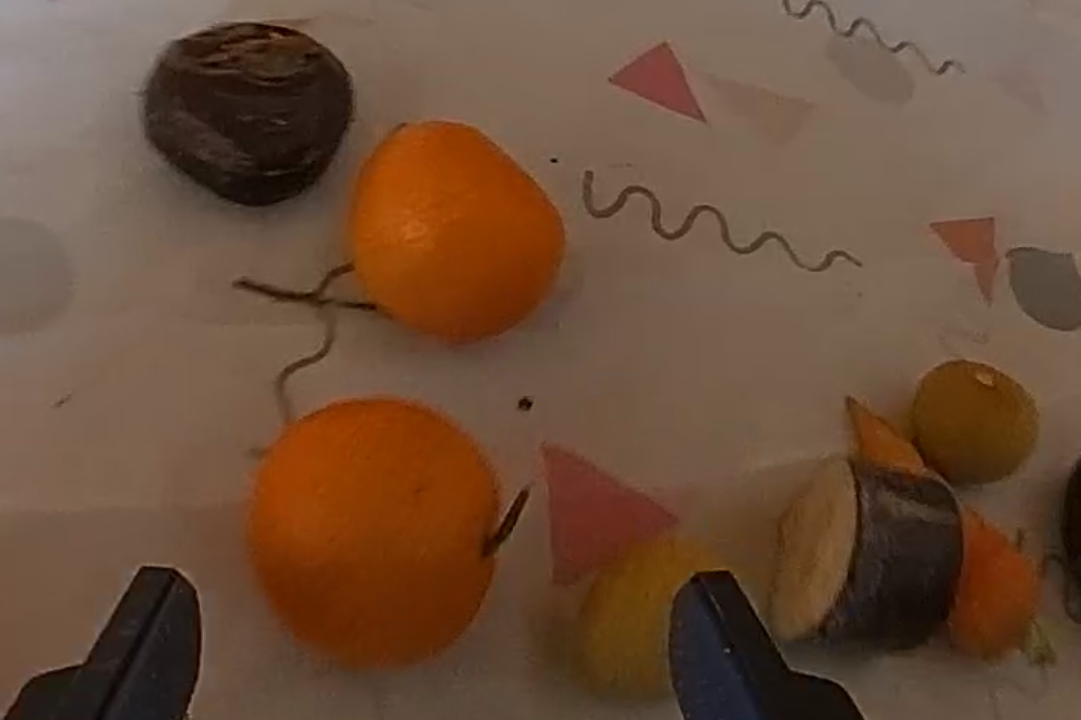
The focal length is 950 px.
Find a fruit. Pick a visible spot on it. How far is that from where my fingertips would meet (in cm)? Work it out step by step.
Where the fingertips would meet: at (429, 582), depth ~ 13.1 cm
Fruit: at (452, 232), depth ~ 15.5 cm
Ahead = object depth - fingertip depth = 15.5 - 13.1 = 2.4 cm
Right of the fingertips ~ 0.4 cm
Down from the fingertips ~ -5.2 cm
Distance = sqrt(ahead**2 + right**2 + down**2) = sqrt(2.4**2 + 0.4**2 + (-5.2)**2) = 5.7 cm
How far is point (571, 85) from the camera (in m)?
0.22
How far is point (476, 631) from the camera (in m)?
0.15
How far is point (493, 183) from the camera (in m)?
0.16
